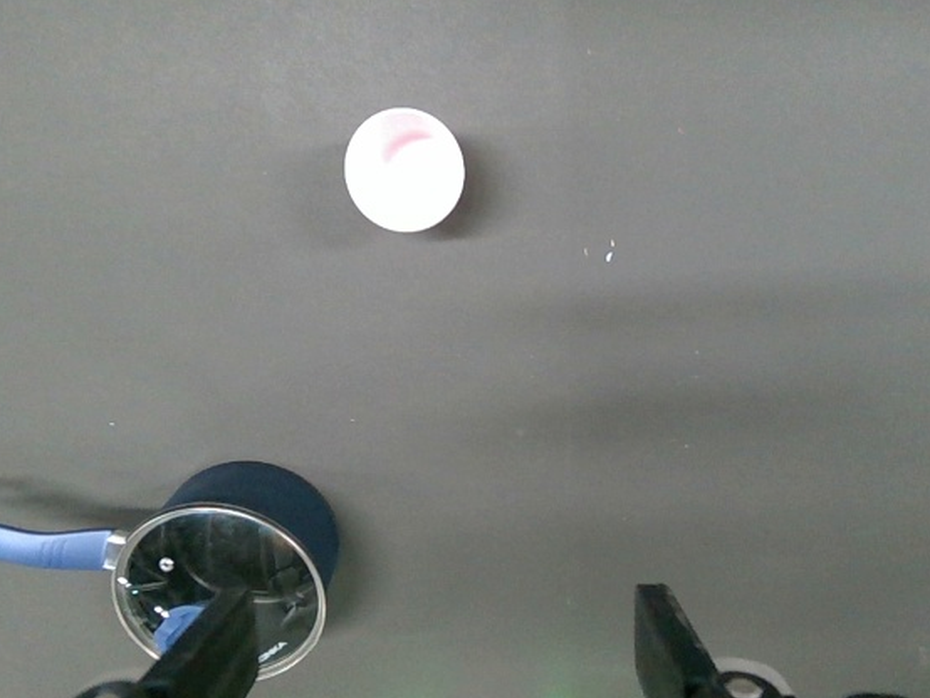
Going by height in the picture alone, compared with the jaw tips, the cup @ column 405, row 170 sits higher.
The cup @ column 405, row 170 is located 37.2 centimetres from the end effector's fingertips.
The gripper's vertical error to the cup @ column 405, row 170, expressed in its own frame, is 18.7 centimetres up.
